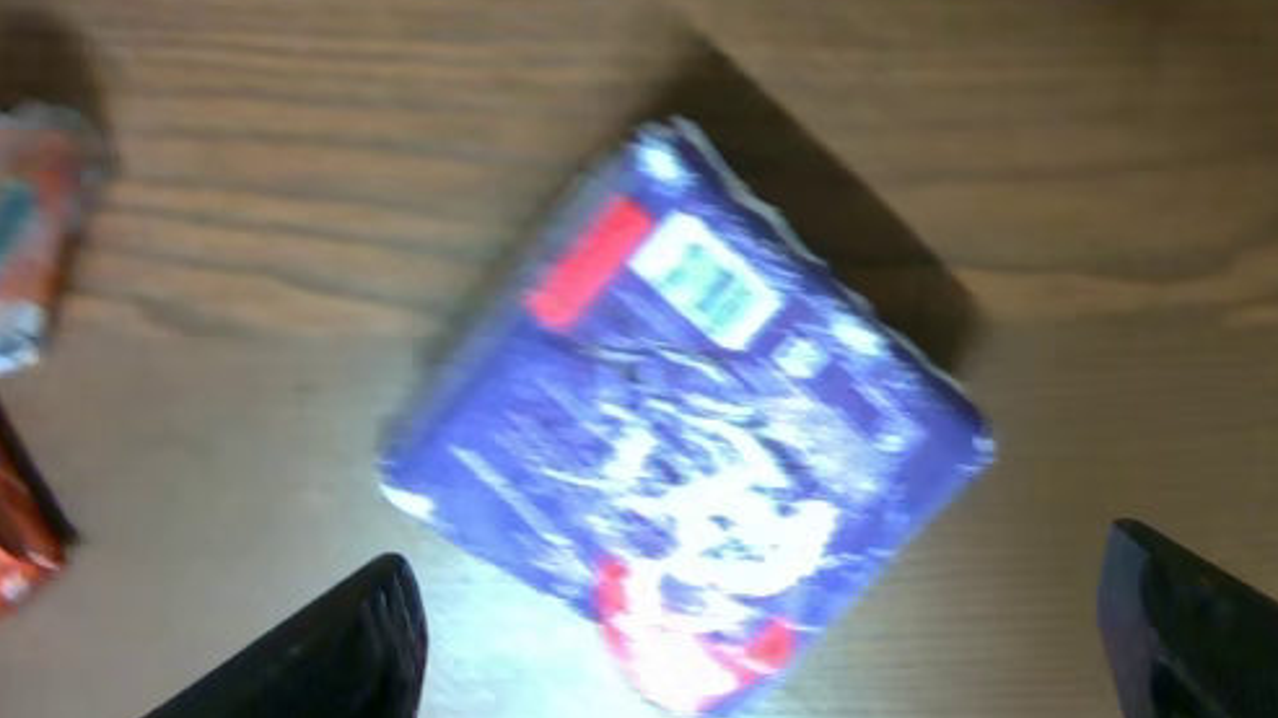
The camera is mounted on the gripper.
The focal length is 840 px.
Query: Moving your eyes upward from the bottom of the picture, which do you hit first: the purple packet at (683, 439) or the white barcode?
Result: the purple packet
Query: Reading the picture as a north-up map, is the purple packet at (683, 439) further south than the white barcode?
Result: yes
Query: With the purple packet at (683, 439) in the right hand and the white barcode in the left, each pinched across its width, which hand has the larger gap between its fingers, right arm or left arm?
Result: right arm
